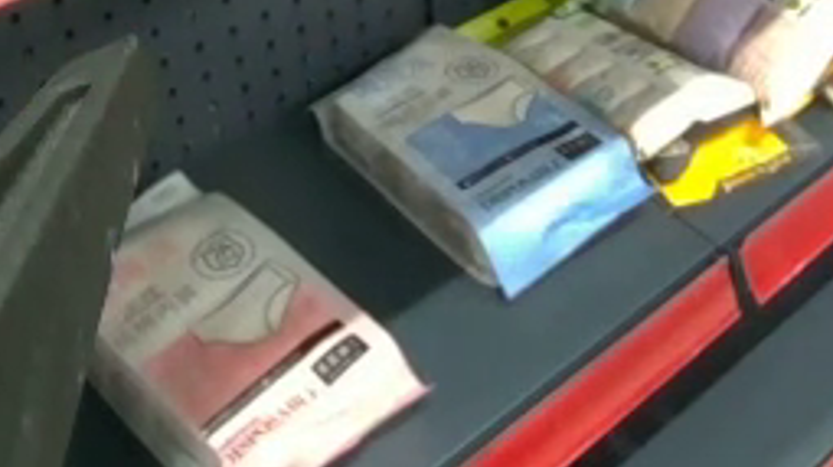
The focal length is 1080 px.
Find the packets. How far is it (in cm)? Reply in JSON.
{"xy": [230, 360], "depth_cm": 58.0}
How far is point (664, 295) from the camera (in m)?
0.654
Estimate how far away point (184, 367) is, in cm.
58.0
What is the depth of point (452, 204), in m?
0.644
